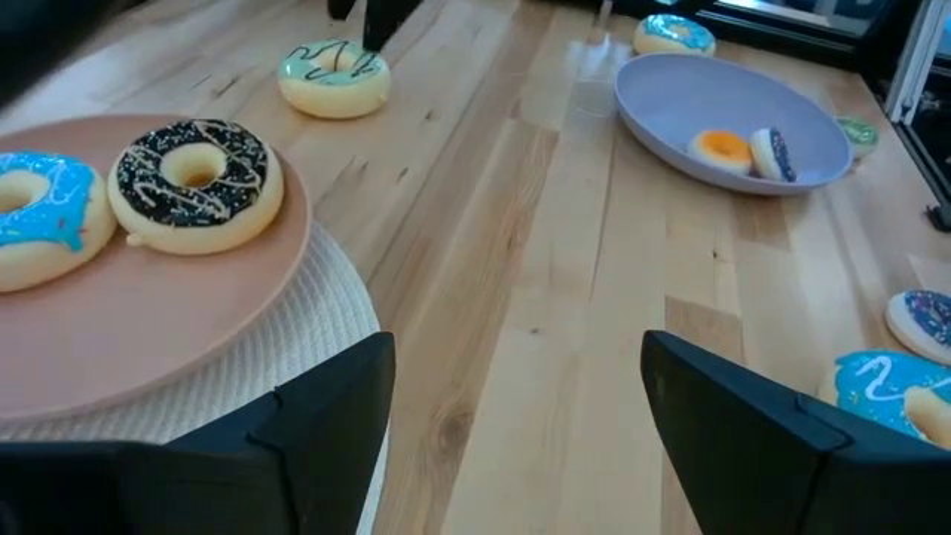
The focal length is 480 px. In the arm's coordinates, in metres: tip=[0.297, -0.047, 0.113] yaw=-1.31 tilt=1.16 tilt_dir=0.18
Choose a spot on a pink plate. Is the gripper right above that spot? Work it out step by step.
Pink plate: pixel (113, 327)
Going straight down, the gripper lands at: (454, 527)
Gap right in the image ≈ -0.159 m
Gap up in the image ≈ 0.070 m
Image right, in the arm's axes = (cos(yaw), sin(yaw)) = (cos(-1.31), sin(-1.31)) = (0.258, -0.966)
Image up, in the arm's axes = (-sin(yaw), cos(yaw)) = (0.966, 0.258)
Move = gap right × image right + gap up × image up = -0.159 × (0.258, -0.966) + 0.070 × (0.966, 0.258) = (0.027, 0.172) m
New position = tip + move = (0.297, -0.047) + (0.027, 0.172) = (0.324, 0.125) m
Distance to move = √(0.027² + 0.172²) = 0.174 m
Lined up (within 0.02 m)? 0.174 ≥ 0.02, so no
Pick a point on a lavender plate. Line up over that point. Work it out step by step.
Lavender plate: pixel (685, 94)
Going straight down, the gripper lands at: (454, 527)
Gap right in the image ≈ 0.196 m
Gap up in the image ≈ 0.374 m
Image right, in the arm's axes = (cos(yaw), sin(yaw)) = (cos(-1.31), sin(-1.31)) = (0.258, -0.966)
Image up, in the arm's axes = (-sin(yaw), cos(yaw)) = (0.966, 0.258)
Move = gap right × image right + gap up × image up = 0.196 × (0.258, -0.966) + 0.374 × (0.966, 0.258) = (0.412, -0.093) m
New position = tip + move = (0.297, -0.047) + (0.412, -0.093) = (0.709, -0.140) m
Distance to move = √(0.412² + (-0.093)²) = 0.422 m
Lined up to begin with (within 0.02 m)? 0.422 ≥ 0.02, so no
